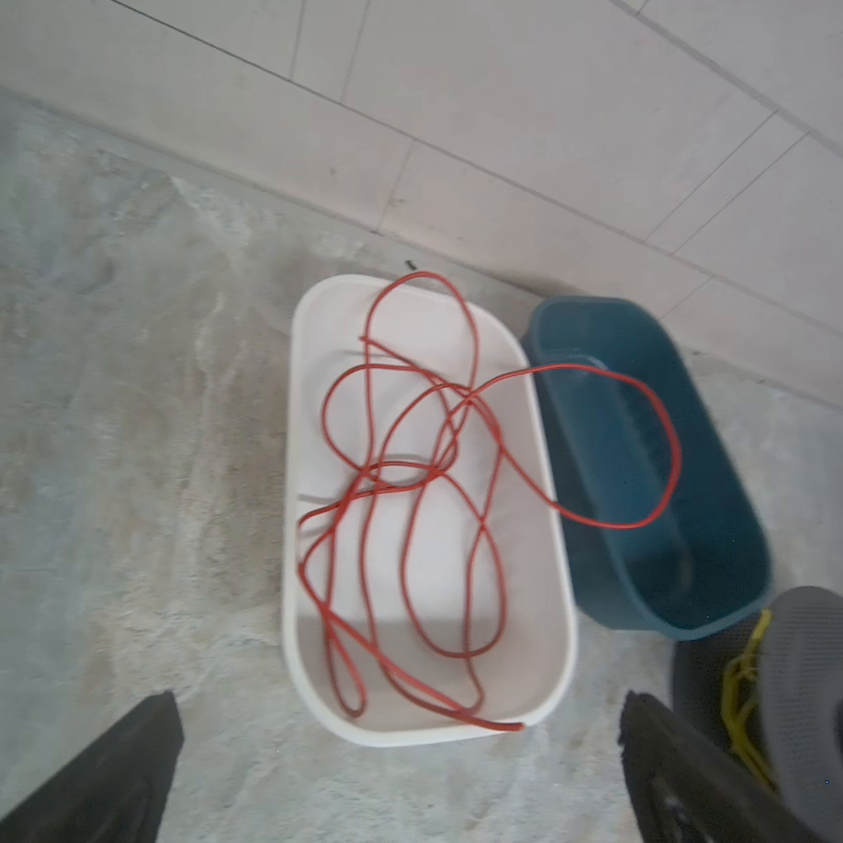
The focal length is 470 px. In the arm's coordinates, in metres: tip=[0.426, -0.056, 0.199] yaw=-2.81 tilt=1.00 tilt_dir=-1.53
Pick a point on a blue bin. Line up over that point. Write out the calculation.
Blue bin: at (677, 577)
Where the gripper would land: (250, 715)
Gap right in the image ≈ 0.334 m
Gap up in the image ≈ 0.089 m
Image right, in the arm's axes = (cos(yaw), sin(yaw)) = (cos(-2.81), sin(-2.81)) = (-0.946, -0.326)
Image up, in the arm's axes = (-sin(yaw), cos(yaw)) = (0.326, -0.946)
Move = gap right × image right + gap up × image up = 0.334 × (-0.946, -0.326) + 0.089 × (0.326, -0.946) = (-0.287, -0.193) m
Goal = tip + move = (0.426, -0.056) + (-0.287, -0.193) = (0.139, -0.249) m
Length of the move = √((-0.287)² + (-0.193)²) = 0.346 m
Lined up already (within 0.02 m)? 0.346 ≥ 0.02, so no
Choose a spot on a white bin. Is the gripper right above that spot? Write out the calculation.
White bin: at (419, 326)
Where the gripper would land: (250, 715)
Gap right in the image ≈ 0.080 m
Gap up in the image ≈ 0.228 m
Image right, in the arm's axes = (cos(yaw), sin(yaw)) = (cos(-2.81), sin(-2.81)) = (-0.946, -0.326)
Image up, in the arm's axes = (-sin(yaw), cos(yaw)) = (0.326, -0.946)
Move = gap right × image right + gap up × image up = 0.080 × (-0.946, -0.326) + 0.228 × (0.326, -0.946) = (-0.001, -0.242) m
Goal = tip + move = (0.426, -0.056) + (-0.001, -0.242) = (0.425, -0.298) m
Length of the move = √((-0.001)² + (-0.242)²) = 0.242 m
Lined up (within 0.02 m)? 0.242 ≥ 0.02, so no
